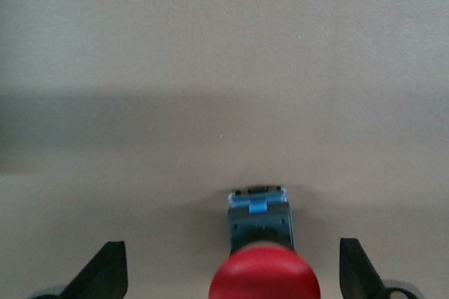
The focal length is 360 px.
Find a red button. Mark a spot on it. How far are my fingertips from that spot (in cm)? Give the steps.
Where the fingertips would meet: pixel (235, 248), depth ≈ 16.4 cm
Red button: pixel (264, 290), depth ≈ 12.4 cm
Ahead = object depth - fingertip depth = 12.4 - 16.4 = -4.0 cm
Right of the fingertips ≈ 1.3 cm
Down from the fingertips ≈ -0.1 cm
Total distance = √(ahead² + right² + down²) = √((-4.0)² + 1.3² + (-0.1)²) = 4.2 cm
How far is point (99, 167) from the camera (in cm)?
18.9
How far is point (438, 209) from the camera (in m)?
0.196
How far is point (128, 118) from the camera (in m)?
0.187
